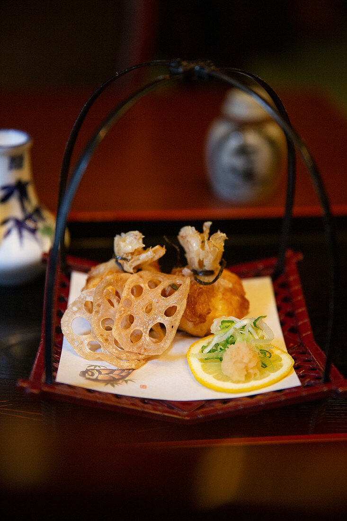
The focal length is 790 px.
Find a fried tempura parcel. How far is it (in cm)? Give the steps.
Position in the image: (203, 282)
Edges: (203, 223), (208, 333)
Size in pixels = √((208 - 203)² + (333 - 223)²) = 110 px
Actual size ≈ 6.6 cm
Depth = focal length × actual size / size in pixels = 790 × 6.6 / 110 = 47.4 cm
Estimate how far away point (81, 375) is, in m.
0.436
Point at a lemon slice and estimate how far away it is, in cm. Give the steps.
Position in the image: (225, 383)
Edges: (190, 367), (293, 370)
Size in pixels = √((293 - 190)² + (370 - 367)²) = 103 px
Actual size ≈ 5.8 cm
Depth = focal length × actual size / size in pixels = 790 × 5.8 / 103 = 44.5 cm
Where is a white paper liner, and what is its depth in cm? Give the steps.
Position in the image: (172, 361)
Edges: (56, 380), (283, 338)
Size in pixels = √((283 - 56)² + (380 - 338)²) = 231 px
Actual size ≈ 13.1 cm
Depth = focal length × actual size / size in pixels = 790 × 13.1 / 231 = 44.8 cm
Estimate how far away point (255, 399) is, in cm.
41.6
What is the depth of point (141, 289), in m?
0.468
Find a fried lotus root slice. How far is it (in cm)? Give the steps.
Position in the image: (109, 314)
Edges: (105, 277), (114, 355)
Size in pixels = √((114 - 105)² + (355 - 277)²) = 79 px
Actual size ≈ 4.6 cm
Depth = focal length × actual size / size in pixels = 790 × 4.6 / 79 = 46.0 cm
